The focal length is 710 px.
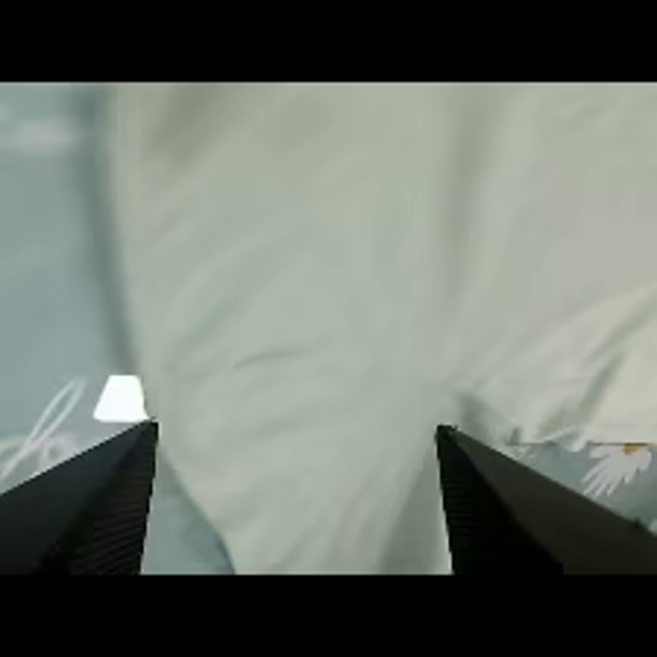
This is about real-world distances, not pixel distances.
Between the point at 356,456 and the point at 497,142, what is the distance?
166mm

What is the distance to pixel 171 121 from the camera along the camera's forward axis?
23.1 cm

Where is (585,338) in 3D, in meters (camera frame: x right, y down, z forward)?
(0.167, -0.001, 0.423)

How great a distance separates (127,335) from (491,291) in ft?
0.61

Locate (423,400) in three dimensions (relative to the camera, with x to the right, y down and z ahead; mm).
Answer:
(62, 32, 369)

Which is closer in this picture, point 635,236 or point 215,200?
point 215,200

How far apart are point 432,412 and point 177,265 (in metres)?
0.18

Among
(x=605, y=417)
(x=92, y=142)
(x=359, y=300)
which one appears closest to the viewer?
(x=92, y=142)

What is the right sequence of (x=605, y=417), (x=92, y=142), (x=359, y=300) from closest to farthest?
(x=92, y=142)
(x=359, y=300)
(x=605, y=417)

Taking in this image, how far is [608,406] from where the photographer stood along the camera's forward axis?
0.48 meters

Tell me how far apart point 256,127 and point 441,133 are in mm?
85

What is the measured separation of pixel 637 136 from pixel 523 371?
0.14 m

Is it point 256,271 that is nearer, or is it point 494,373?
point 256,271

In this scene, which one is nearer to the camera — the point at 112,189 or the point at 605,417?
the point at 112,189

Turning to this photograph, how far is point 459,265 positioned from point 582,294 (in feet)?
0.35

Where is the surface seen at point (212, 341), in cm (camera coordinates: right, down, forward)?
(-3.7, 0.1, 28.0)

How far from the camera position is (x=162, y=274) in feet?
0.83

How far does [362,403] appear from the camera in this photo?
34.4 cm

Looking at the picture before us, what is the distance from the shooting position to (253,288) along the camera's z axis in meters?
0.28

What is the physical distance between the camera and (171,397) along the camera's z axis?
0.928 feet

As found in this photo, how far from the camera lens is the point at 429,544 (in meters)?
0.45

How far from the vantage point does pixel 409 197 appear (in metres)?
0.30

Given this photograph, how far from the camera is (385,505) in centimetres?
40.0
